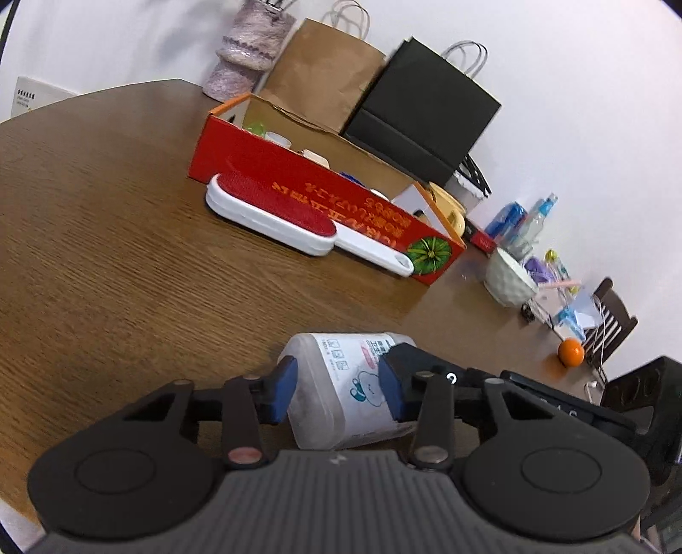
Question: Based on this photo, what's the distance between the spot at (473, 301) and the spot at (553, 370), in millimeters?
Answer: 226

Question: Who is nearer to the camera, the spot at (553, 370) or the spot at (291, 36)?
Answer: spot at (553, 370)

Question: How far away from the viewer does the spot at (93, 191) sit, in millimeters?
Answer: 198

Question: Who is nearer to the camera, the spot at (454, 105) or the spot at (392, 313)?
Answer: spot at (392, 313)

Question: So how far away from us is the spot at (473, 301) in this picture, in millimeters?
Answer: 473

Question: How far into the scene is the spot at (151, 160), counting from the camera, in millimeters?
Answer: 276

